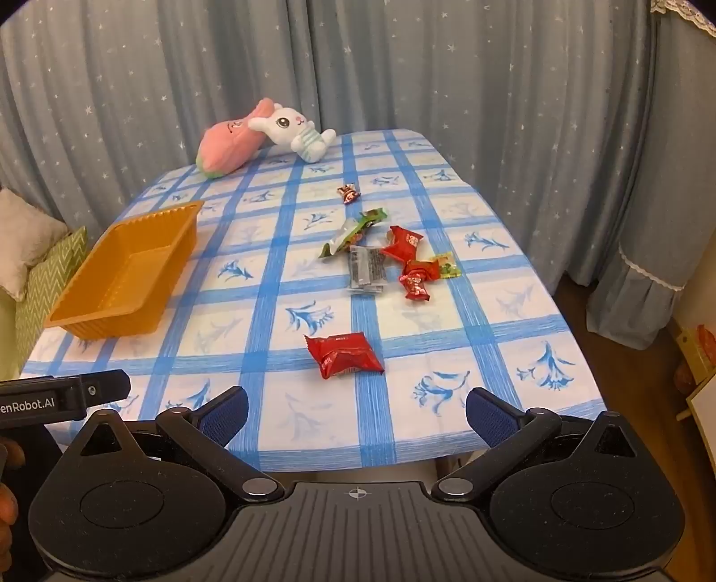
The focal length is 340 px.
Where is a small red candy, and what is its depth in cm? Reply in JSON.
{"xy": [336, 354], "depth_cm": 29.3}
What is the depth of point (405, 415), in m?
0.28
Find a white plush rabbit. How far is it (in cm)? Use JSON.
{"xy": [287, 128], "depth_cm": 64.8}
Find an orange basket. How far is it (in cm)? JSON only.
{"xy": [120, 289], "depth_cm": 46.1}
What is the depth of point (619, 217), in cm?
106.3
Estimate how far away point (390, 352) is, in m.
0.33
